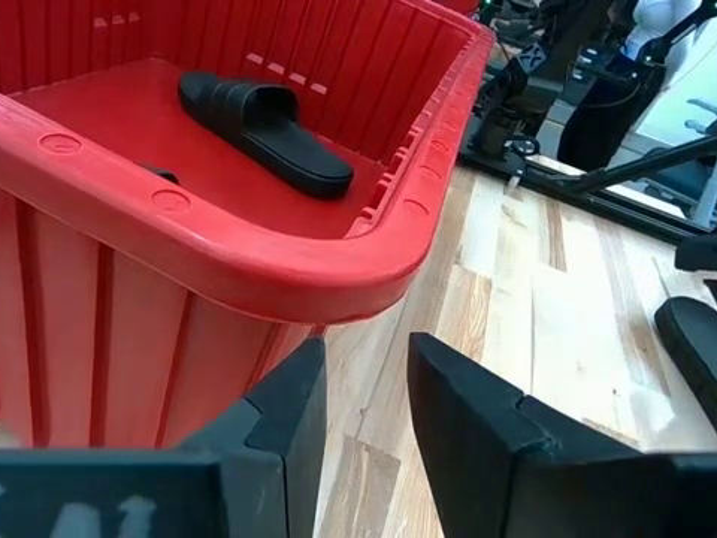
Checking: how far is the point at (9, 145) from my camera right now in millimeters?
105
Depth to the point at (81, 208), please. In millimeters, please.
105
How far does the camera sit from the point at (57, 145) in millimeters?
109
